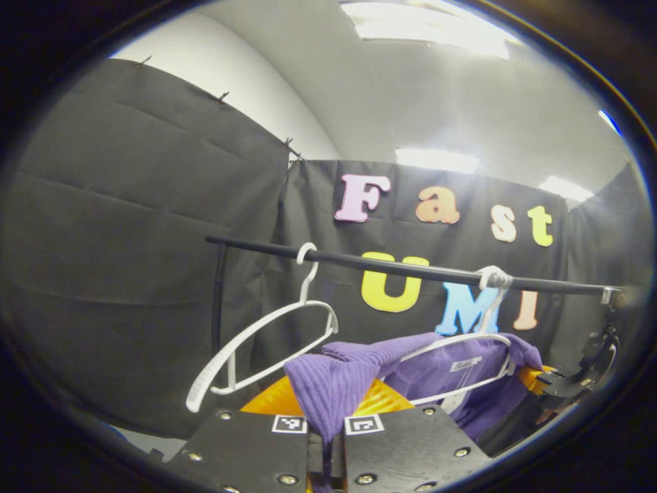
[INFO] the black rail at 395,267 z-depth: 28 centimetres.
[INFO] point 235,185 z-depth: 96 centimetres.
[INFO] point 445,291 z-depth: 95 centimetres.
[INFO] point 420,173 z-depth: 116 centimetres.
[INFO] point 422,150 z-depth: 273 centimetres.
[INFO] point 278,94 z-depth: 151 centimetres.
